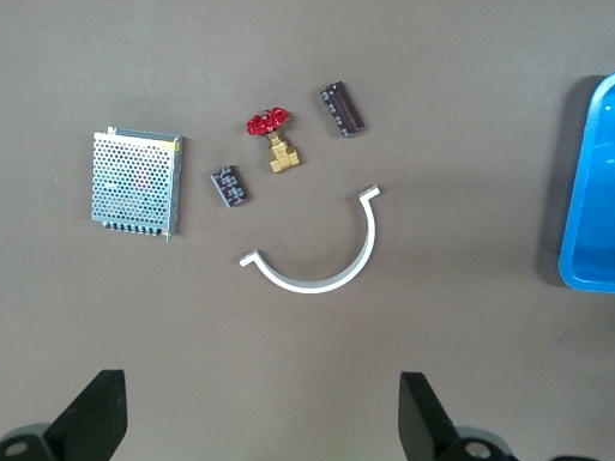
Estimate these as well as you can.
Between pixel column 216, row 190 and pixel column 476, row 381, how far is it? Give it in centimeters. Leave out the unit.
44.1
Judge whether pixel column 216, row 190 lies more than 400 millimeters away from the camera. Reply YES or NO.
YES.
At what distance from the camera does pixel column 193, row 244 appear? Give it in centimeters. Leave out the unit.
61.4
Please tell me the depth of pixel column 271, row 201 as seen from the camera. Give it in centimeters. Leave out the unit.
59.8
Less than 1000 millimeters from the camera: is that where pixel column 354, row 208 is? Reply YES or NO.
YES.
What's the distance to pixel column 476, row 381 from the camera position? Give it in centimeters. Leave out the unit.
65.3
